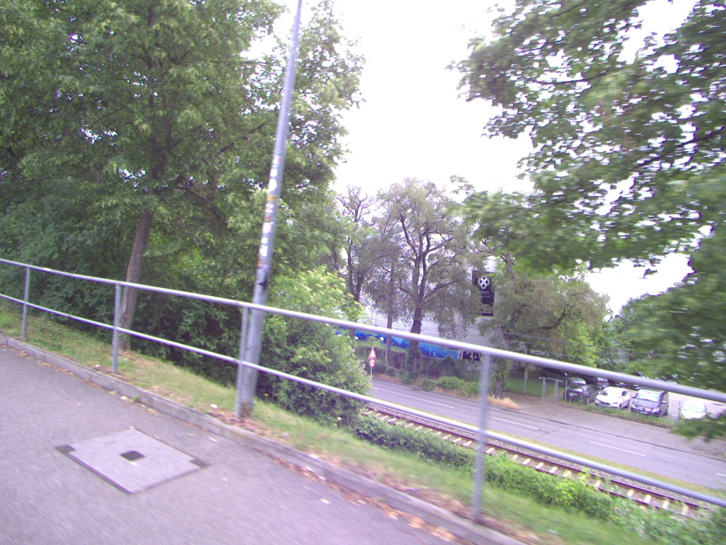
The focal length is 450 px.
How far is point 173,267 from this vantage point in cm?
925

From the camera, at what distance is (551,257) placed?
4.43 meters

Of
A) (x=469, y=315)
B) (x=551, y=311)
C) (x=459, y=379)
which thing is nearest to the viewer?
(x=551, y=311)

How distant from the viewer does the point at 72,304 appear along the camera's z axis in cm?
806

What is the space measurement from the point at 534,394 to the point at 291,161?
3560 centimetres

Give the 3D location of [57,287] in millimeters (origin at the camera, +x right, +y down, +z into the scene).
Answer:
(-5149, 253, 7823)

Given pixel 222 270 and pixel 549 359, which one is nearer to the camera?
pixel 222 270

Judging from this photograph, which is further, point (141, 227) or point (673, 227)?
point (141, 227)

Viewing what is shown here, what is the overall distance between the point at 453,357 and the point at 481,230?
142 ft

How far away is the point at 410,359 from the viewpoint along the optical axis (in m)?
39.4

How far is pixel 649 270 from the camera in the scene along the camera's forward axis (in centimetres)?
464

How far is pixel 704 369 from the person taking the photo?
10.3 feet

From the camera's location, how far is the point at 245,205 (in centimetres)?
625

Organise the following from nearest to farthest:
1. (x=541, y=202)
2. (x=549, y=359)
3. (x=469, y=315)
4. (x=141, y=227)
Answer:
(x=541, y=202), (x=141, y=227), (x=469, y=315), (x=549, y=359)

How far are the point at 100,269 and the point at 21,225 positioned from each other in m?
1.81

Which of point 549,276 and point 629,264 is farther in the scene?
point 549,276

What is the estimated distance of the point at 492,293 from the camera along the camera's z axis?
38626 mm

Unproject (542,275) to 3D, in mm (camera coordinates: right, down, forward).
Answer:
(1959, 30, 4774)

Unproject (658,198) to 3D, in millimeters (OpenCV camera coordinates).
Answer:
(2425, -582, 3571)

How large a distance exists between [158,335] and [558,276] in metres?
7.86

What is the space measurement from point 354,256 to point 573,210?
41.9 meters

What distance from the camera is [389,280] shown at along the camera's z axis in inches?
1515

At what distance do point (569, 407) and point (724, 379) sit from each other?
34052 mm
